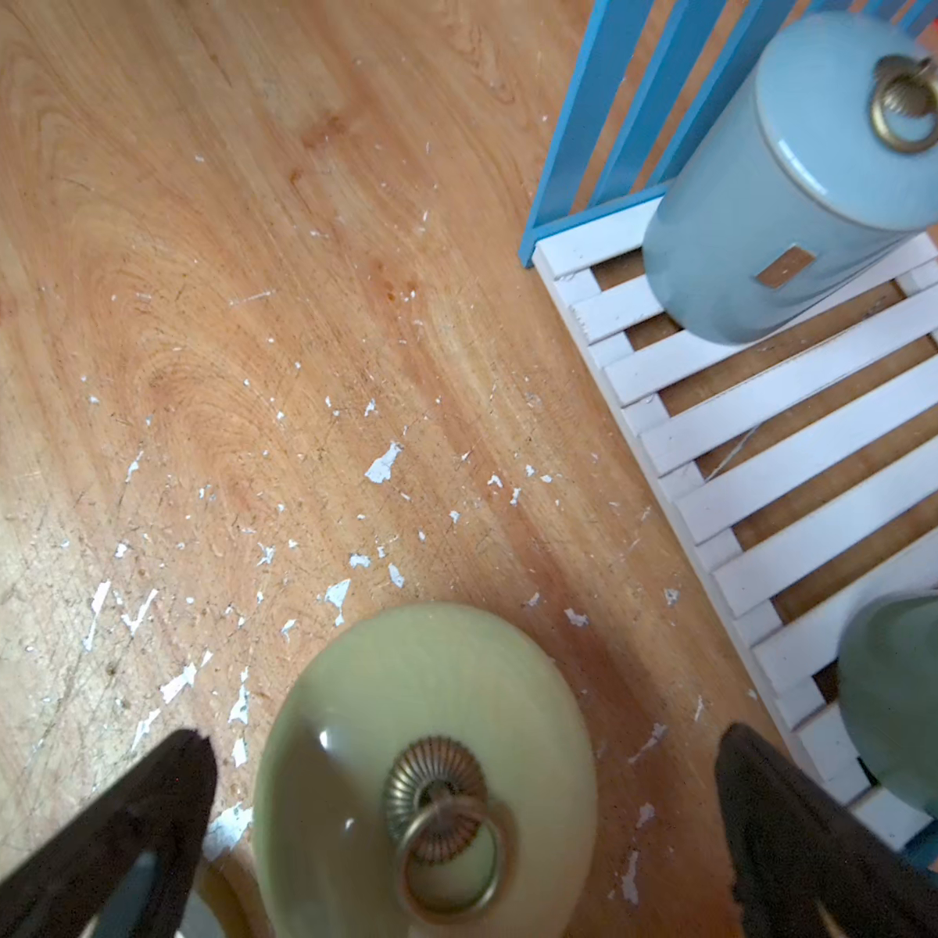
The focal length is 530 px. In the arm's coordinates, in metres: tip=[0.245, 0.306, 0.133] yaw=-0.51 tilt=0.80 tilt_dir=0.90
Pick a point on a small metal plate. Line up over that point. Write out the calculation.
Small metal plate: pixel (796, 259)
Where the gripper would land: (448, 739)
Gap right in the image ~ 0.125 m
Gap up in the image ~ 0.142 m
Image right, in the arm's axes = (cos(yaw), sin(yaw)) = (cos(-0.51), sin(-0.51)) = (0.873, -0.488)
Image up, in the arm's axes = (-sin(yaw), cos(yaw)) = (0.488, 0.873)
Move = gap right * image right + gap up * image up = 0.125 * (0.873, -0.488) + 0.142 * (0.488, 0.873) = (0.178, 0.063) m
Target = tip + move = (0.245, 0.306) + (0.178, 0.063) = (0.423, 0.369) m
Distance to move = sqrt(0.178**2 + 0.063**2) = 0.189 m
Already lined up (within 0.02 m)? 0.189 >= 0.02, so no
